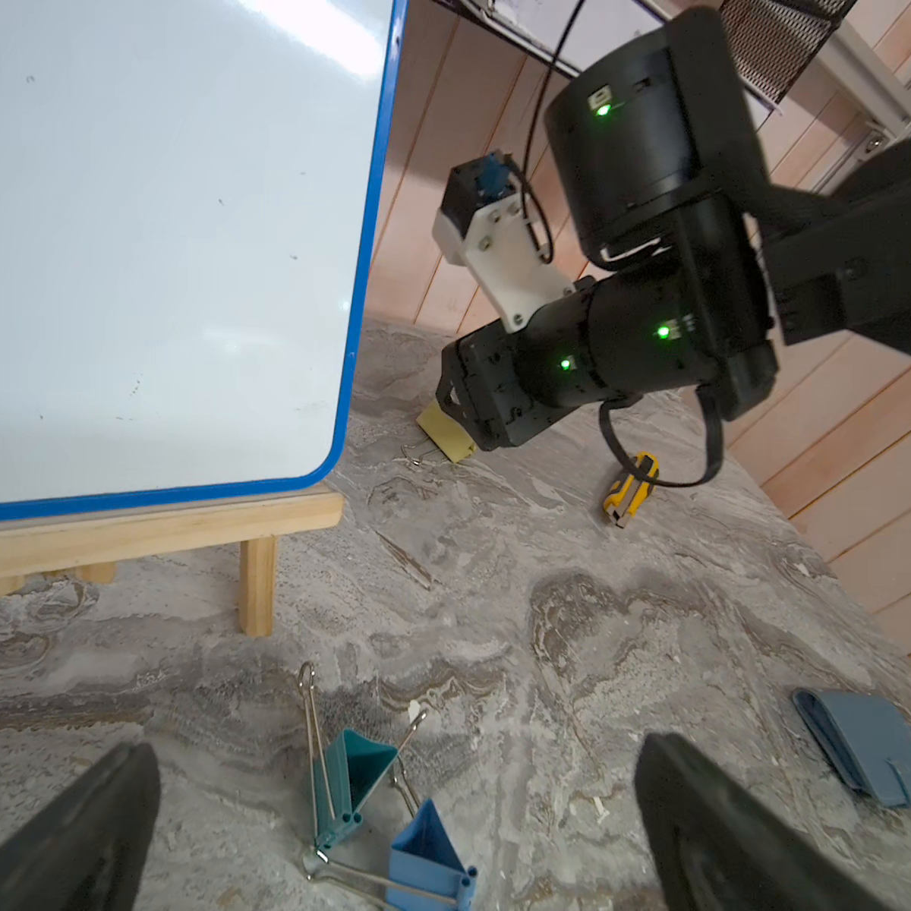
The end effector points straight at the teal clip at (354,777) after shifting 1.8 centimetres left and 11.2 centimetres down.
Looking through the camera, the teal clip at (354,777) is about 20.8 centimetres away.
